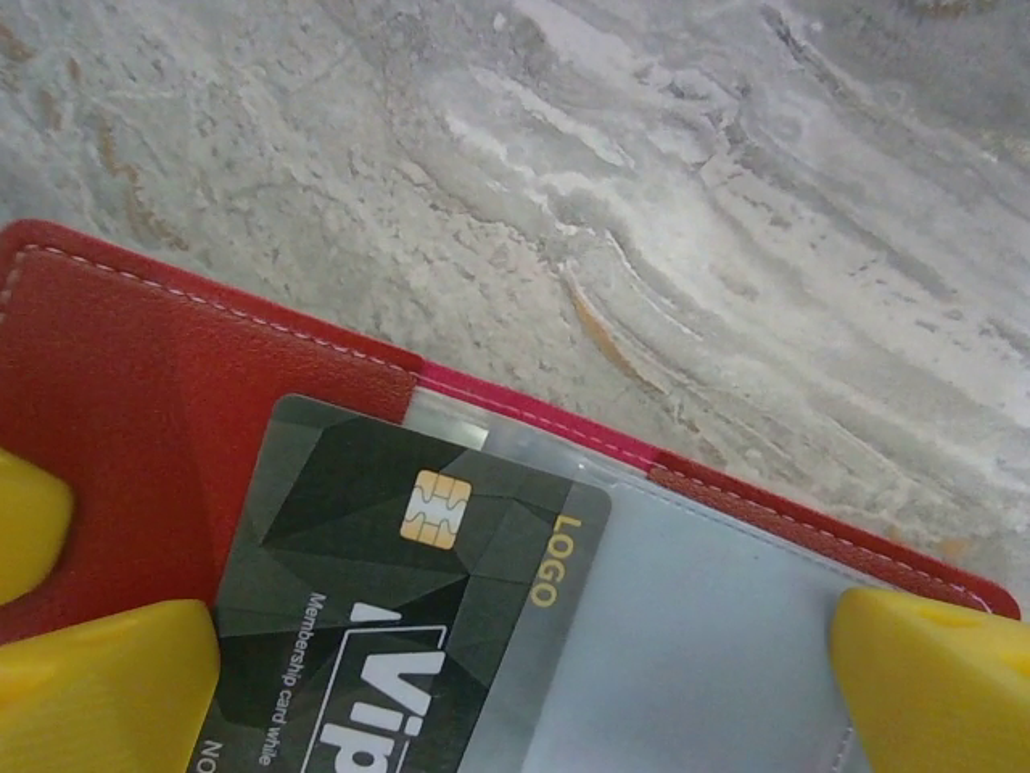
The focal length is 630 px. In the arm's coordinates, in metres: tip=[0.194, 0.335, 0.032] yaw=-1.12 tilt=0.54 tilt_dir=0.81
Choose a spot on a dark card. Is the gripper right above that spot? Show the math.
Dark card: at (403, 596)
Going straight down, the gripper lands at: (531, 614)
Offset right in the picture ≈ -0.019 m
Offset up in the picture ≈ 0.004 m
Picture right, in the arm's axes = (cos(yaw), sin(yaw)) = (cos(-1.12), sin(-1.12)) = (0.436, -0.900)
Picture up, in the arm's axes = (-sin(yaw), cos(yaw)) = (0.900, 0.436)
Move = offset right * picture right + offset up * picture up = -0.019 * (0.436, -0.900) + 0.004 * (0.900, 0.436) = (-0.005, 0.019) m
Goal = tip + move = (0.194, 0.335) + (-0.005, 0.019) = (0.189, 0.354) m
Distance to move = sqrt((-0.005)^2 + 0.019^2) = 0.01965 m
Lined up (within 0.02 m)? 0.01965 < 0.02, so yes
